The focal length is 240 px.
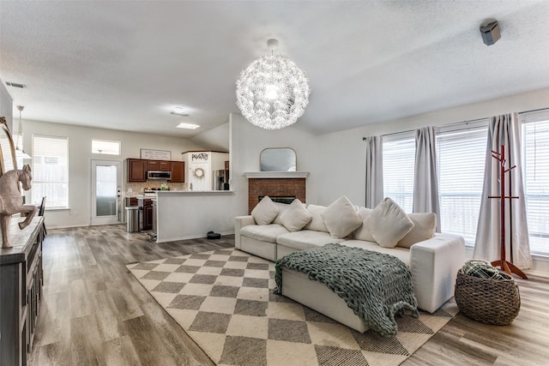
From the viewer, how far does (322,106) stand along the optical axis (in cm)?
485

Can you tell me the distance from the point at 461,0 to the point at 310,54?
4.87 feet

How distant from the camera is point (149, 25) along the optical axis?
2.50m

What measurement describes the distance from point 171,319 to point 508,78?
474cm

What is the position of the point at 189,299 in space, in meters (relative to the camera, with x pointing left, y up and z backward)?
(0.85, -1.16, -2.42)

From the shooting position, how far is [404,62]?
3.18 meters

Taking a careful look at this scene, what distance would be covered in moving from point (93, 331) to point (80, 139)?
671 cm

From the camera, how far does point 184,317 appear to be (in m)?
2.09

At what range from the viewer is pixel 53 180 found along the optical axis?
21.2 feet

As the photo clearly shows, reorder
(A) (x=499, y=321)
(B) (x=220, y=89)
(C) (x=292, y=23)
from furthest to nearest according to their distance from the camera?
(B) (x=220, y=89) > (C) (x=292, y=23) > (A) (x=499, y=321)

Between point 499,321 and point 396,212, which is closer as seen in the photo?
point 499,321

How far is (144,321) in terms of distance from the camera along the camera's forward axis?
6.76 feet

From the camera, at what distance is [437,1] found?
2.13 m

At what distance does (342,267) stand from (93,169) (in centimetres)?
760

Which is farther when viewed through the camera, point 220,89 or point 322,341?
point 220,89

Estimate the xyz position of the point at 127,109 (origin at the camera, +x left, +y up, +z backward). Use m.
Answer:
(3.17, 1.59, -5.27)

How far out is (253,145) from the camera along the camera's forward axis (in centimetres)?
595

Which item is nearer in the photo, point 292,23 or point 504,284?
point 504,284

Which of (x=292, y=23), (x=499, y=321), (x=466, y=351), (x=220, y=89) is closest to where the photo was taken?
(x=466, y=351)

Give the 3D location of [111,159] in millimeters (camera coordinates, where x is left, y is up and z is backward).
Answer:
(4843, 712, -7246)

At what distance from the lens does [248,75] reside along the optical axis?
2.65 m

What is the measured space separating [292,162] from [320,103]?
1810 millimetres

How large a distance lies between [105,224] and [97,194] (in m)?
0.90
